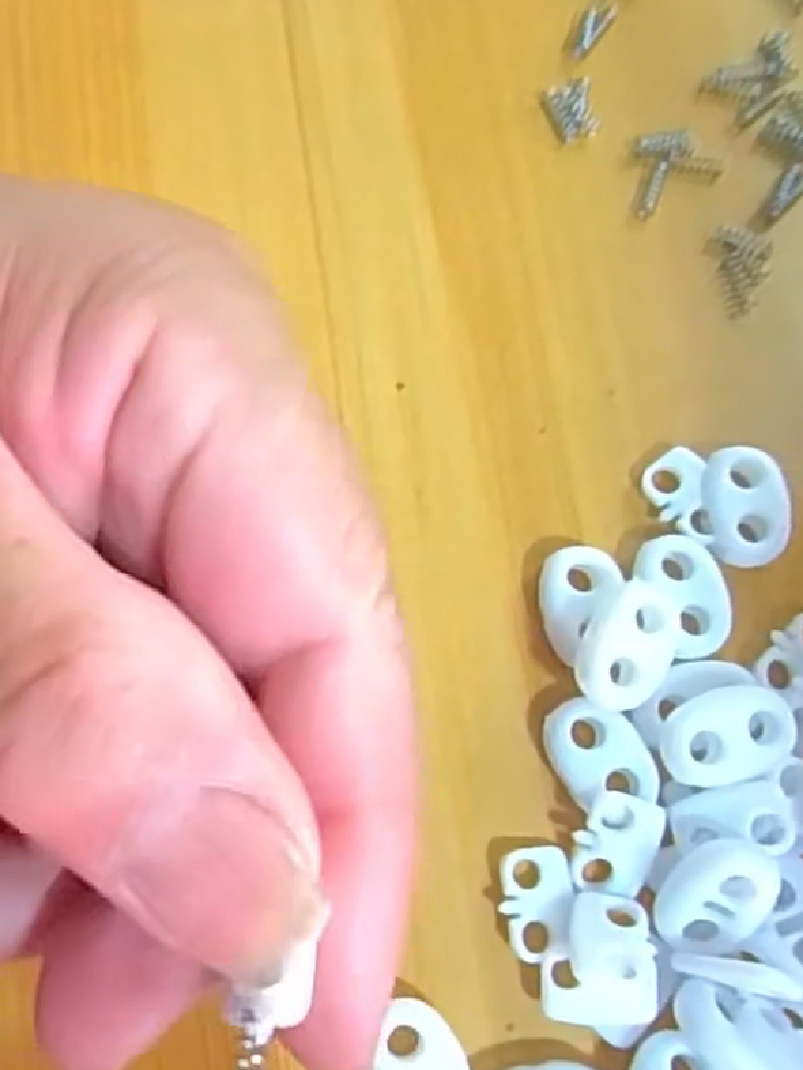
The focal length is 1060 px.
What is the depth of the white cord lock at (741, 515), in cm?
19.2
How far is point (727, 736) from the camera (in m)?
0.172
